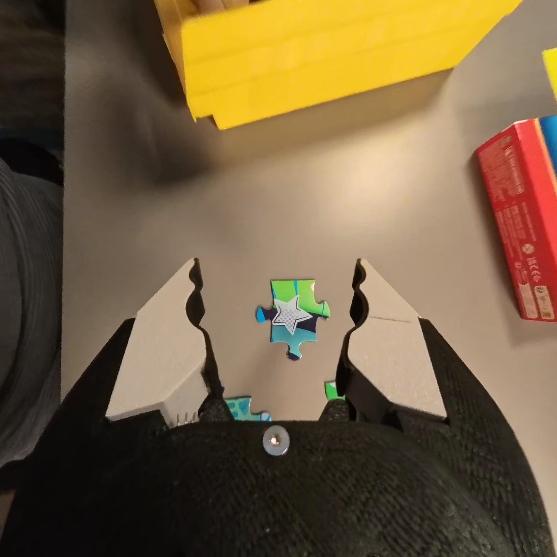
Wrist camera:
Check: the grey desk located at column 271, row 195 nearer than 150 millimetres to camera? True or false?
false
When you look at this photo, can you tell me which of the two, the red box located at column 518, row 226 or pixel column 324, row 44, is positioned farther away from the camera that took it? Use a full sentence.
Between the red box located at column 518, row 226 and pixel column 324, row 44, the more distant from the lens is the red box located at column 518, row 226.
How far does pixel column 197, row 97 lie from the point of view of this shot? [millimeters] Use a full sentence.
The z-distance from the camera to pixel column 197, row 97 is 188 millimetres.
